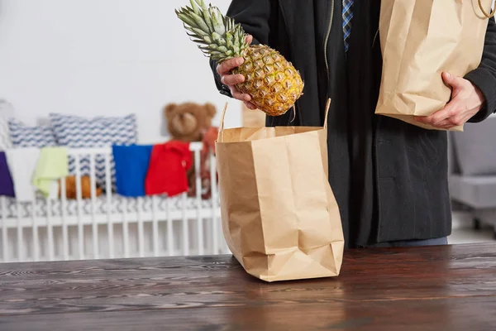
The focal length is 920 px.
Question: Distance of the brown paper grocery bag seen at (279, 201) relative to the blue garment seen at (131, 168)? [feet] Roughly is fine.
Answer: 7 feet.

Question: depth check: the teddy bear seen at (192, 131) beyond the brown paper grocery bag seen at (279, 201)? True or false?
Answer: True.

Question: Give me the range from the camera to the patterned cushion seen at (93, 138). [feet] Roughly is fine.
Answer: 14 feet.

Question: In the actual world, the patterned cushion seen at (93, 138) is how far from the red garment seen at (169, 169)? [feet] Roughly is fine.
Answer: 2 feet.

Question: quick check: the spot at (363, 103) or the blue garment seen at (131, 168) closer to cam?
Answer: The spot at (363, 103).

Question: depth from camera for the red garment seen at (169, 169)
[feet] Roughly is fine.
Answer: 13 feet.

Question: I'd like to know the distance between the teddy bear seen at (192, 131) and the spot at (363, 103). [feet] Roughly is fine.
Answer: 7 feet.

